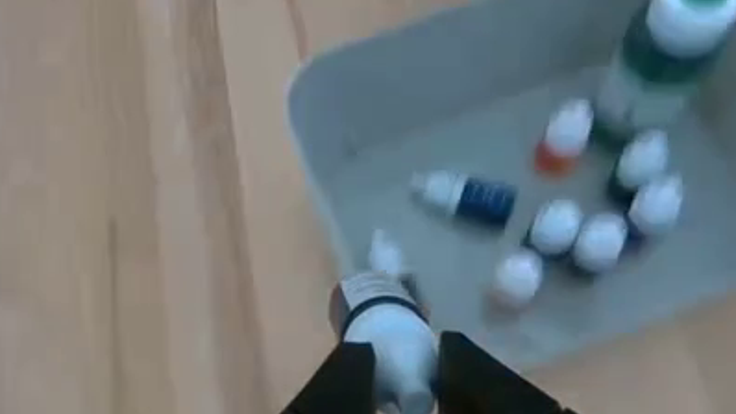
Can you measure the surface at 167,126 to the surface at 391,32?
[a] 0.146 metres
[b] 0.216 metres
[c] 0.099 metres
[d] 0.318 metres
[a] 0.146 metres
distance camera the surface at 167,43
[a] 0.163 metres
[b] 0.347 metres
[b] 0.347 metres
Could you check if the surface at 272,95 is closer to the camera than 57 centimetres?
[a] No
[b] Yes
[b] Yes
